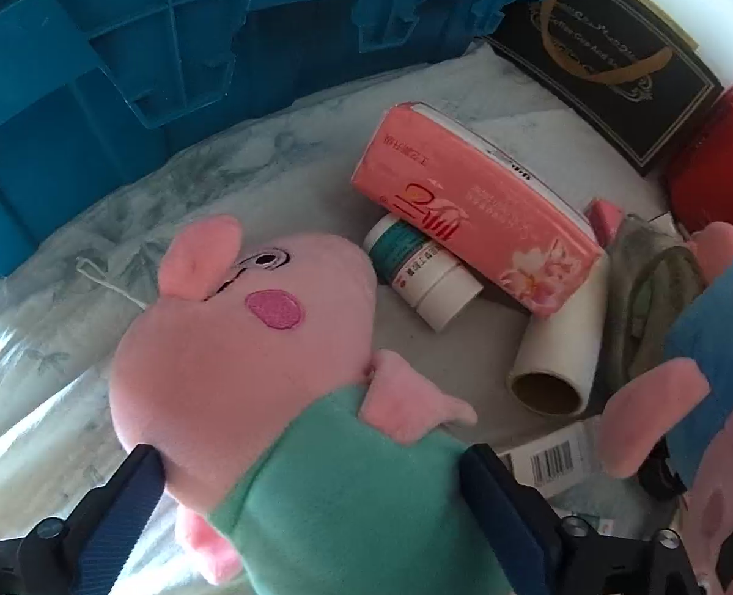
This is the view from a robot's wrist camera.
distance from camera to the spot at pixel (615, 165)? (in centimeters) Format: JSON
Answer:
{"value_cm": 33.4}
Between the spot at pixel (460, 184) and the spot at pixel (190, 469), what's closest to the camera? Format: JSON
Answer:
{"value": "spot at pixel (190, 469)"}
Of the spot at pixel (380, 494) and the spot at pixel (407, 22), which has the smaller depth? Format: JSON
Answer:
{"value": "spot at pixel (380, 494)"}
